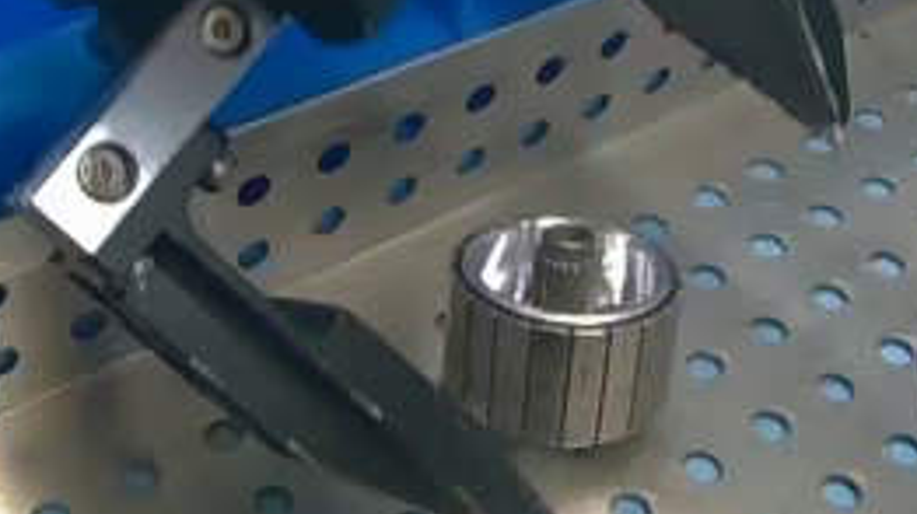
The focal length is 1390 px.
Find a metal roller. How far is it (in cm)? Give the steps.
Location: (568, 302)
Edge pixels: (448, 324), (674, 343)
Span in pixels = √((674 - 448)² + (343 - 324)²) = 227 px
Actual span ≈ 3.4 cm
Depth = focal length · actual span / span in pixels = 1390 · 3.4 / 227 = 20.8 cm
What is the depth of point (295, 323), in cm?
18.2
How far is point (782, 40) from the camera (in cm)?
21.6
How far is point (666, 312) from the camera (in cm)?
20.5
